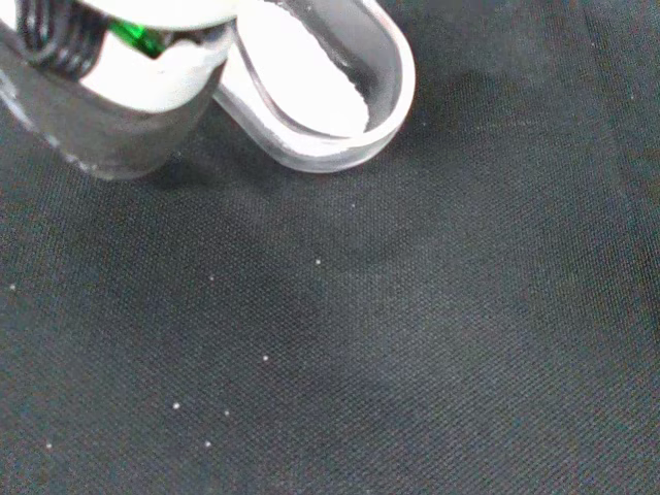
(1) Estimate, in the real 3D scene, the distance from the weighing funnel at (384, 89) to point (519, 423). Use centimeters. Just the number.
Solution: 7.4
(2) I want to know how far the weighing funnel at (384, 89) is from the camera. Use centimeters. Just the number.
Solution: 13.9
(3) Report the depth value at point (45, 317). Use centimeters. Just the number.
Solution: 11.0
(4) Which is closer to where the photo was taken from, point (519, 423) or point (448, 133)?
Solution: point (519, 423)
(5) Report the depth value at point (0, 276). Use centimeters. Just the number.
Solution: 11.2
(6) From the viewpoint of this shot, is point (337, 390) under 20 centimetres away?
Solution: Yes
(7) Tell me how far into the scene point (528, 266) sits, measured from the camera. Use centimeters. Just the number.
Solution: 12.7
(8) How far off is point (341, 153) from whoever took this picture? Use centimeters. Just the number.
Solution: 12.7
